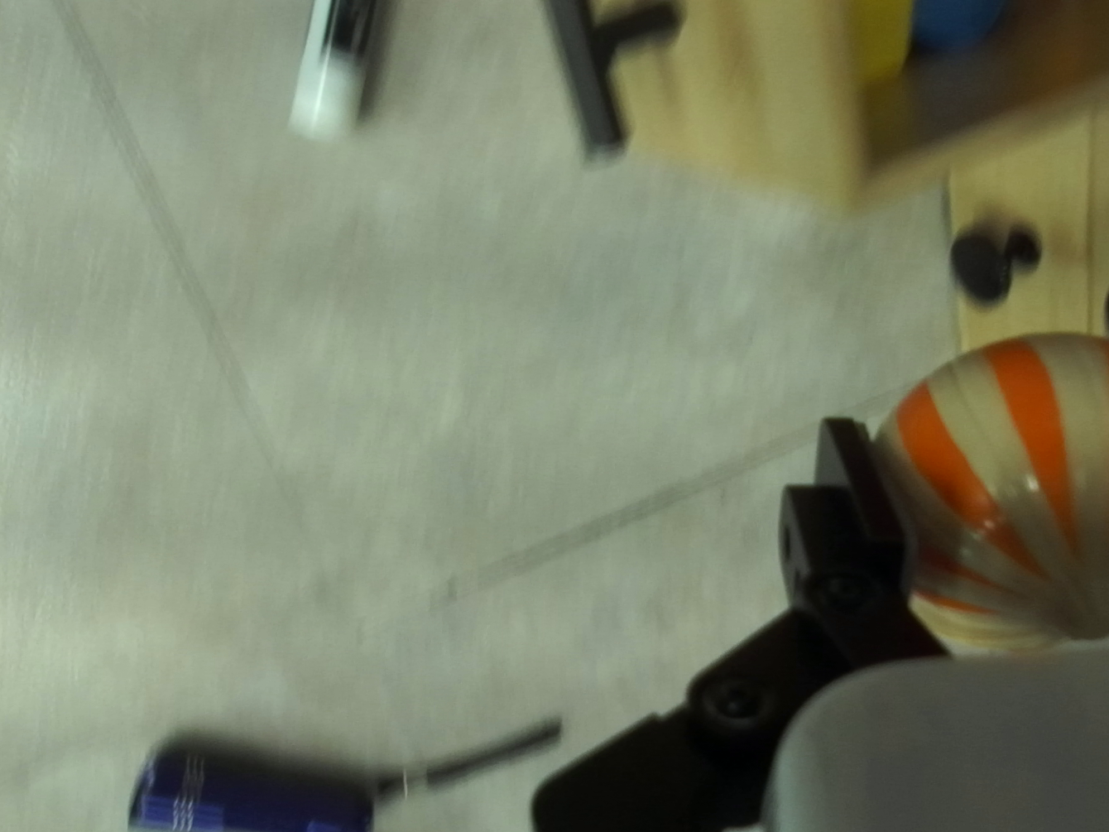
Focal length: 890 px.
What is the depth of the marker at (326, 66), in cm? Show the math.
Real size ≈ 1.8 cm
Edges: (302, 62), (366, 73)
Apparent size = √((366 - 302)² + (73 - 62)²) = 65 px
Depth = focal length × real size / apparent size = 890 × 1.8 / 65 = 24.6 cm
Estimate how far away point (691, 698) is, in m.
0.11
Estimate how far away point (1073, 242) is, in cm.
32.1
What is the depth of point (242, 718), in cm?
34.8
